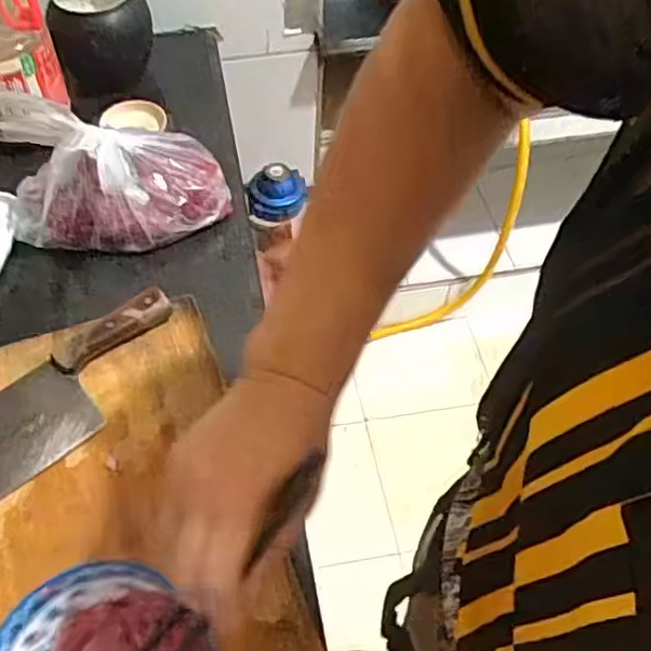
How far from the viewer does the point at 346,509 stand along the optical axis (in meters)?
1.341

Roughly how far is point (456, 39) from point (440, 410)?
1.194m

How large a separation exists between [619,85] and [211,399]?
41.0 centimetres

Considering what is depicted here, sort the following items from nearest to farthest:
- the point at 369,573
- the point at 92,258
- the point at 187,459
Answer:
1. the point at 187,459
2. the point at 92,258
3. the point at 369,573

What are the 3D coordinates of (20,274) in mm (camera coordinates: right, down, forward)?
(-308, -51, 684)

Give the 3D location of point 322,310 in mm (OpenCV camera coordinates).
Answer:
(-2, -7, 368)

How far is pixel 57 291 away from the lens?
676 mm

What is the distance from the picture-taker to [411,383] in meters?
1.503

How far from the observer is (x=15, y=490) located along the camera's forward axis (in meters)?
0.540

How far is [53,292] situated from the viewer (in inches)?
26.58

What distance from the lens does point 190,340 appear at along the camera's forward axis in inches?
25.17

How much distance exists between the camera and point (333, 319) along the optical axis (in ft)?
1.207

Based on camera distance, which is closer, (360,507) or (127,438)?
(127,438)

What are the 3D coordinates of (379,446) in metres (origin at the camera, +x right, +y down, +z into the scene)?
(0.110, 0.253, 1.425)

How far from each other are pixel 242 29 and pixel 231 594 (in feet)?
3.468

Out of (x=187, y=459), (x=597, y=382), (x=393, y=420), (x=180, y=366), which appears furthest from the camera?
(x=393, y=420)

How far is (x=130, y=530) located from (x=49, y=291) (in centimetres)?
27.2

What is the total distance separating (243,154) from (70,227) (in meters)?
0.486

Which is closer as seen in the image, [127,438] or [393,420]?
[127,438]

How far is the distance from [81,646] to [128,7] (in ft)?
2.307

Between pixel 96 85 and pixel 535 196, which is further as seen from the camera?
pixel 535 196

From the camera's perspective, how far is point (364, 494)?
1362mm

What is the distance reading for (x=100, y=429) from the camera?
569 mm
